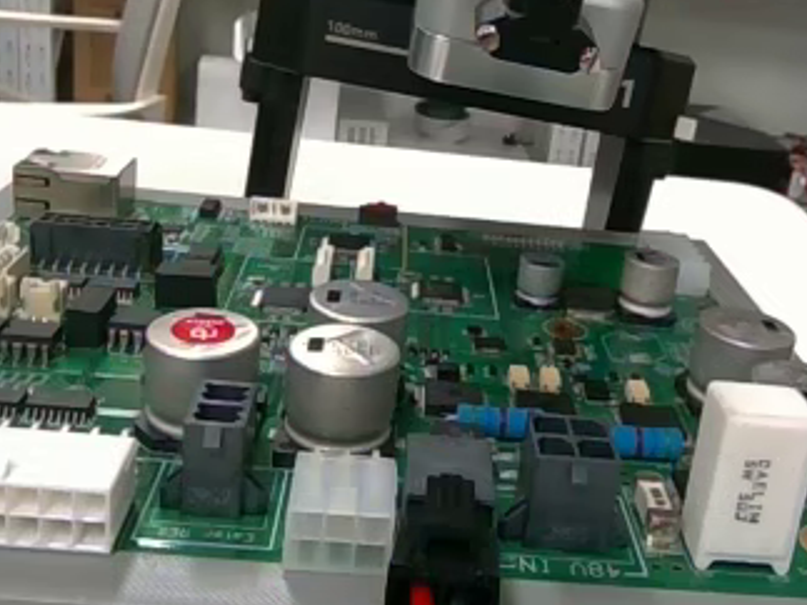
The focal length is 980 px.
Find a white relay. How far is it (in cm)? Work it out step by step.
Position in the image: (745, 471)
Edges: (731, 563), (769, 387)
Span in the image = √((769 - 731)² + (563 - 387)²) = 180 px
Physical span ≈ 2.5 cm
Distance from the camera = focal length · physical span / span in the image = 980 · 2.5 / 180 = 13.6 cm
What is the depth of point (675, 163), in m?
2.768
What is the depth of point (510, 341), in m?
0.207
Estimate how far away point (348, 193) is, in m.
0.740
